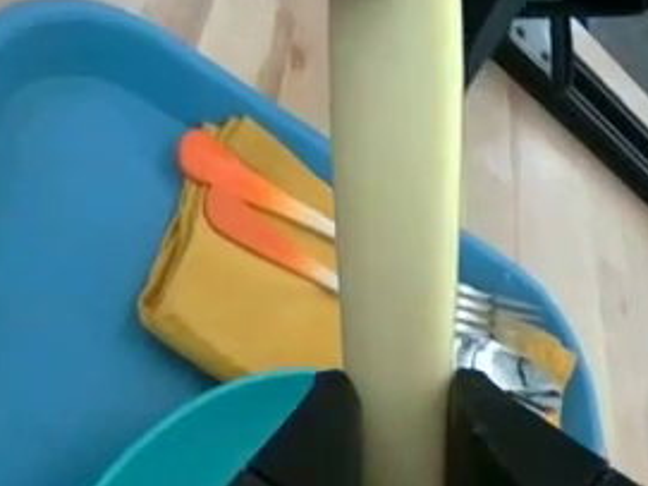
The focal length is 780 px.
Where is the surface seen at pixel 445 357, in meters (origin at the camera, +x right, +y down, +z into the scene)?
(0.015, 0.014, 0.096)

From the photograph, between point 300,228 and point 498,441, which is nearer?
point 498,441

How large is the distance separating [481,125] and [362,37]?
1.431 feet

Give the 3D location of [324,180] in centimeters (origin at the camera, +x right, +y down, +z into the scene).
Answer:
(0.0, -2.8, 35.0)

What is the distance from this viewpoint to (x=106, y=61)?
296 mm

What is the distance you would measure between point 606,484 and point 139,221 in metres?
0.236

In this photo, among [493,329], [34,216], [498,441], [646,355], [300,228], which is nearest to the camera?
[498,441]

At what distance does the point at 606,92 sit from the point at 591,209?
127mm

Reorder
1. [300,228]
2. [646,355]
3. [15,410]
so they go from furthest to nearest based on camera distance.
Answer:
[646,355] → [300,228] → [15,410]

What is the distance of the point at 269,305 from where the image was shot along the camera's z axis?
29.8 centimetres

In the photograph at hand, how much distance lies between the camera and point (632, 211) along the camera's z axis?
63.7cm

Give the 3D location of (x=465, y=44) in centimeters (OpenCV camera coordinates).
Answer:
(2.2, -3.1, 12.2)

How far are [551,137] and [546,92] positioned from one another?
0.035 metres

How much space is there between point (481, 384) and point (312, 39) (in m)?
0.346

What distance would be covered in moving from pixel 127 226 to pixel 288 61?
0.154m

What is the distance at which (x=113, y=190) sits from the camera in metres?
0.283

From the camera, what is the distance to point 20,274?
0.244 m

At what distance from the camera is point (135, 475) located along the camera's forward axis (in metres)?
0.204

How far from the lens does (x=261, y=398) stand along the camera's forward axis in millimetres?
247

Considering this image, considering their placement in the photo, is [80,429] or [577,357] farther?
[577,357]

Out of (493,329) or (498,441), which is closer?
(498,441)

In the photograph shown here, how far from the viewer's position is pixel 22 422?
8.83 inches

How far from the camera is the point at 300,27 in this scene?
0.418 m
